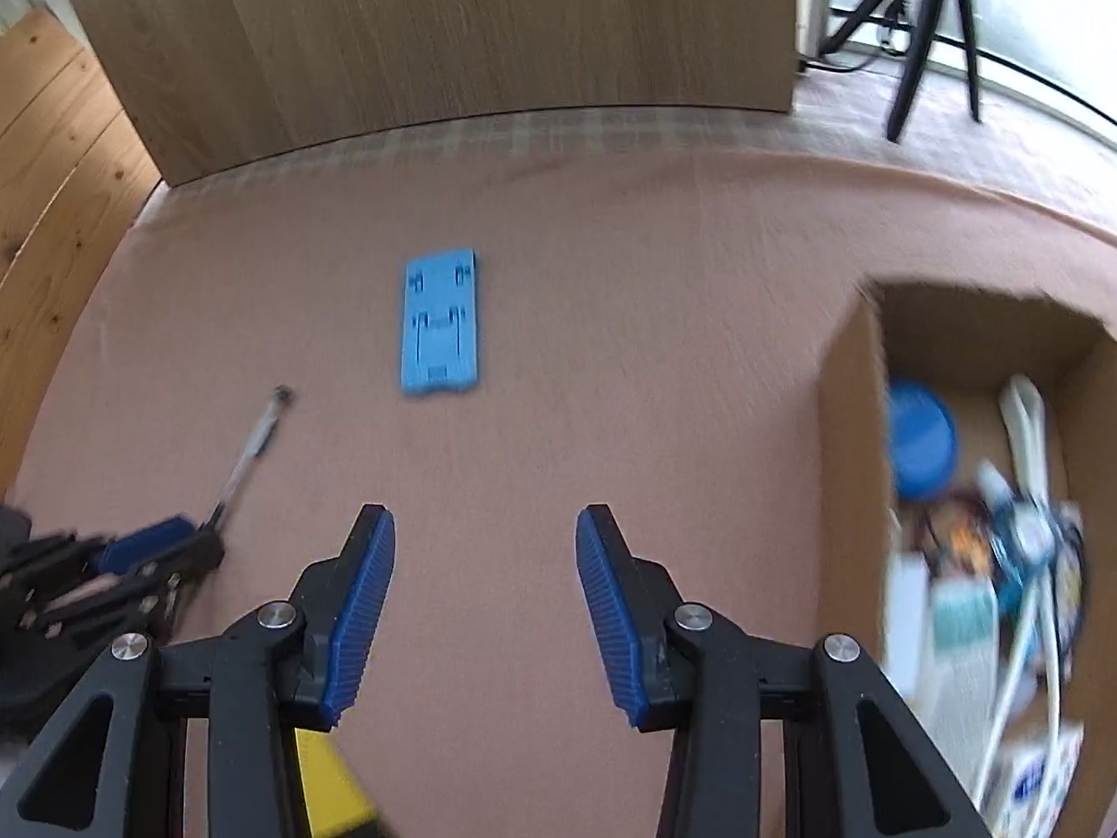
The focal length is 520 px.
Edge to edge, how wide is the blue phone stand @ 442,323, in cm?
About 3.7 centimetres
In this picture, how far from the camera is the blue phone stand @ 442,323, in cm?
About 24.5 centimetres
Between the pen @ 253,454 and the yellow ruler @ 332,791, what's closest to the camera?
The yellow ruler
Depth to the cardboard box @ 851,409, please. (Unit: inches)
About 5.9 inches
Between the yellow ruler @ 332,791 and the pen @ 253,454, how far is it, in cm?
About 16.8 centimetres
